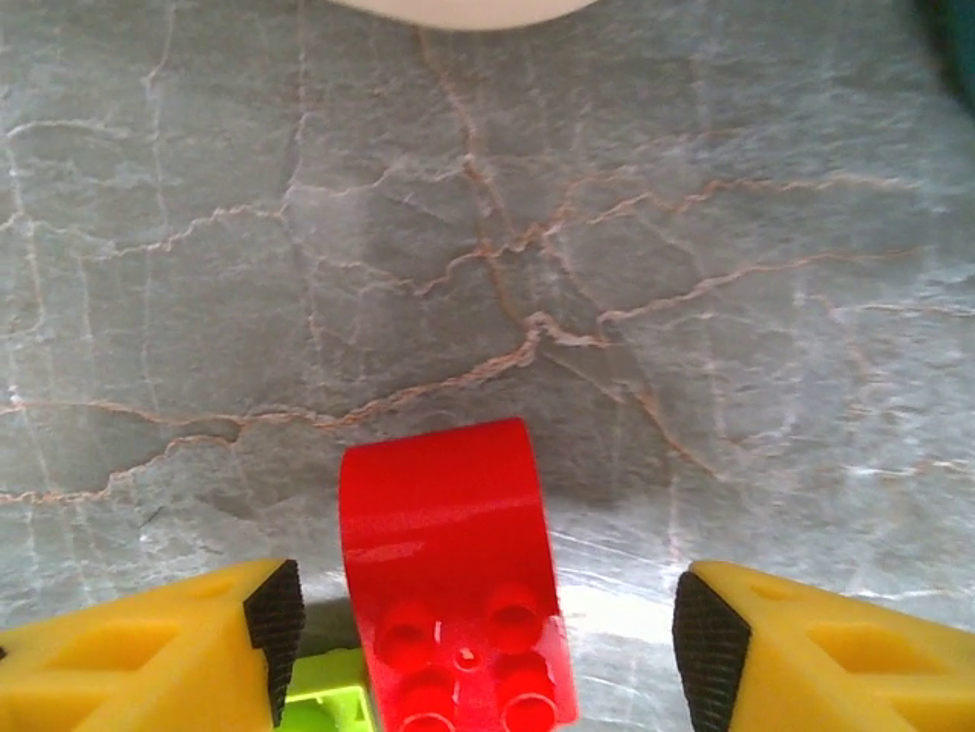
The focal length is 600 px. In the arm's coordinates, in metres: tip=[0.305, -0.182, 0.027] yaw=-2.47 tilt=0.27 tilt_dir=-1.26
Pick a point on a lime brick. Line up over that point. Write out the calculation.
Lime brick: pixel (329, 702)
Where the gripper would land: (487, 589)
Gap right in the image ≈ -0.028 m
Gap up in the image ≈ -0.027 m
Image right, in the arm's axes = (cos(yaw), sin(yaw)) = (cos(-2.47), sin(-2.47)) = (-0.783, -0.622)
Image up, in the arm's axes = (-sin(yaw), cos(yaw)) = (0.622, -0.783)
Move = gap right × image right + gap up × image up = -0.028 × (-0.783, -0.622) + (-0.027) × (0.622, -0.783) = (0.005, 0.039) m
Goal = tip + move = (0.305, -0.182) + (0.005, 0.039) = (0.310, -0.143) m
Length of the move = √(0.005² + 0.039²) = 0.039 m
Lined up before moving (within 0.02 m)? 0.039 ≥ 0.02, so no
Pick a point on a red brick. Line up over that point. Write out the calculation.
Red brick: pixel (450, 580)
Where the gripper would land: (487, 589)
Gap right in the image ≈ -0.005 m
Gap up in the image ≈ 0.003 m
Image right, in the arm's axes = (cos(yaw), sin(yaw)) = (cos(-2.47), sin(-2.47)) = (-0.783, -0.622)
Image up, in the arm's axes = (-sin(yaw), cos(yaw)) = (0.622, -0.783)
Move = gap right × image right + gap up × image up = -0.005 × (-0.783, -0.622) + 0.003 × (0.622, -0.783) = (0.006, 0.001) m
Goal = tip + move = (0.305, -0.182) + (0.006, 0.001) = (0.311, -0.181) m
Length of the move = √(0.006² + 0.001²) = 0.006 m
Lined up before moving (within 0.02 m)? 0.006 < 0.02, so yes
